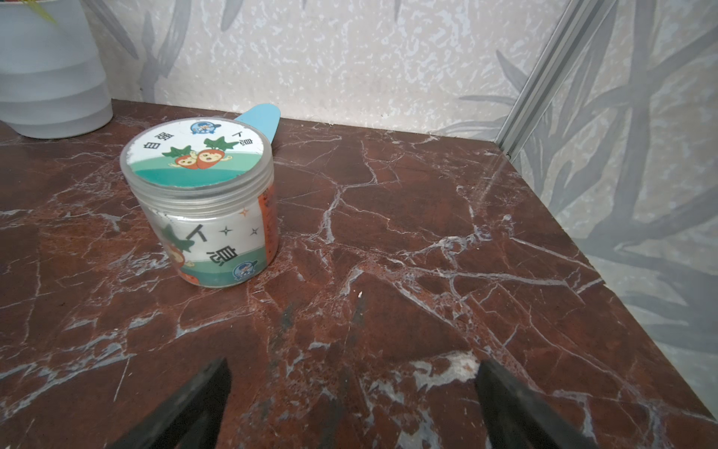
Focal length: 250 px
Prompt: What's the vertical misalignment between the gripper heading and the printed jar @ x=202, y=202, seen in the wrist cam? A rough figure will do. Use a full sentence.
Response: The TCP, moving up or down in the tool frame to center on the printed jar @ x=202, y=202, needs to go 4 centimetres up.

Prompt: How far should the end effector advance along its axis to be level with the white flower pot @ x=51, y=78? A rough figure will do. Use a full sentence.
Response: Counting only the direction the gripper points, the white flower pot @ x=51, y=78 is ahead of the jaw tips by 22 centimetres.

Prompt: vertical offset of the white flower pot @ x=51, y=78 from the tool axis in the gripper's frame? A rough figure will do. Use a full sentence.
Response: The gripper's vertical error to the white flower pot @ x=51, y=78, expressed in its own frame, is 10 centimetres up.

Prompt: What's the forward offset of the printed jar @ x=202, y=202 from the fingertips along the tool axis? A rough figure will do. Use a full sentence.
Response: Projected onto the approach axis, the distance from the fingertips to the printed jar @ x=202, y=202 comes to 7 centimetres.

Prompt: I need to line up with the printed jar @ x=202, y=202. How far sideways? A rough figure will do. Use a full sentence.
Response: The side-to-side move that centers the gripper on the printed jar @ x=202, y=202 is 8 centimetres left.

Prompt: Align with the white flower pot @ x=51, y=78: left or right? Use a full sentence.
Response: To grasp the white flower pot @ x=51, y=78, the jaws have to slide left.

